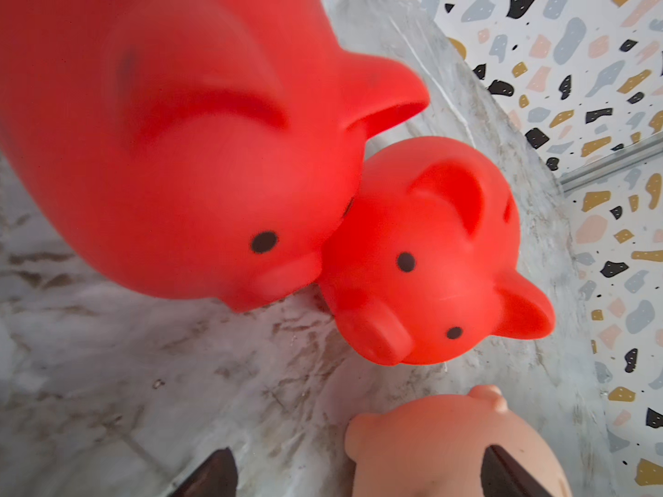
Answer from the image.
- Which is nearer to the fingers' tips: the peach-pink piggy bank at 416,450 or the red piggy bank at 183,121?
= peach-pink piggy bank
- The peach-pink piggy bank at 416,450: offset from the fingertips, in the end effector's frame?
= right 2.3 cm, down 2.8 cm and forward 2.5 cm
